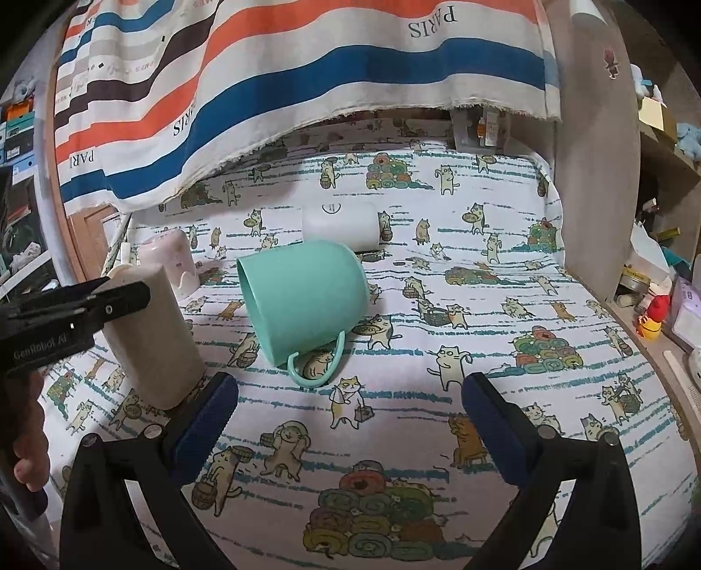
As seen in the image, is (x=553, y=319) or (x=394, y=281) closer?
(x=553, y=319)

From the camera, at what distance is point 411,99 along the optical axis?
0.358 meters

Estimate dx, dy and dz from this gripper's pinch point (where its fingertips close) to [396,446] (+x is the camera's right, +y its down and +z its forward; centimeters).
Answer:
(2.8, 5.8, 1.9)

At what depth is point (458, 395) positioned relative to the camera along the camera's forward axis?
17.9cm

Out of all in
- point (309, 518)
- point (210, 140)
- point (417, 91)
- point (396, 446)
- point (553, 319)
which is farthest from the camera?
point (417, 91)

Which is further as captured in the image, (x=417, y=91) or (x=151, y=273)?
(x=417, y=91)

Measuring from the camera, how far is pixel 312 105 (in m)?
0.343

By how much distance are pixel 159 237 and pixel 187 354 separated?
9.40 inches

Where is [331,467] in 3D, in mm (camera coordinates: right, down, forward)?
(-12, 104, 140)

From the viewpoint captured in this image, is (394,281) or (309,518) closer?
(309,518)

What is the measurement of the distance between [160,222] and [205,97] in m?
0.330

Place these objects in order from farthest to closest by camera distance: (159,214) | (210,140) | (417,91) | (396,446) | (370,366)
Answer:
(159,214) → (417,91) → (210,140) → (370,366) → (396,446)

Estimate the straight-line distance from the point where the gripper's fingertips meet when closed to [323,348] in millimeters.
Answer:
104

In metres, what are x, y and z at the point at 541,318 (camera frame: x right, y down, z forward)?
(0.206, 0.024, 0.239)

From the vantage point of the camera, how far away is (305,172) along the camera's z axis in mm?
427

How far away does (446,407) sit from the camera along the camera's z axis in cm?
17.0

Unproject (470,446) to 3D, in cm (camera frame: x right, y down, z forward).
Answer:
(7.6, 9.6, 14.0)

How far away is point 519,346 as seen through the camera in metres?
0.210

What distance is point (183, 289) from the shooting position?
0.335 m

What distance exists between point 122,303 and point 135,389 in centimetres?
9.0

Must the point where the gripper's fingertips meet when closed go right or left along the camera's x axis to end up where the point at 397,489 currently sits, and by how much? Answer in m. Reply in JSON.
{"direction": "right", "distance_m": 0.026}

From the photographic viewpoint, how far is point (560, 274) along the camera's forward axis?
315 mm

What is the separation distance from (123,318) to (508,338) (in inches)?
12.45

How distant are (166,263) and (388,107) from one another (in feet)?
1.305

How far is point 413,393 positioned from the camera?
0.183 m

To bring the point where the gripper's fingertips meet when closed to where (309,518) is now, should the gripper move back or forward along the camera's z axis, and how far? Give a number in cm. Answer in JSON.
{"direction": "back", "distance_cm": 1.9}

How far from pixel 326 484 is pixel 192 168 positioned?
0.459 metres
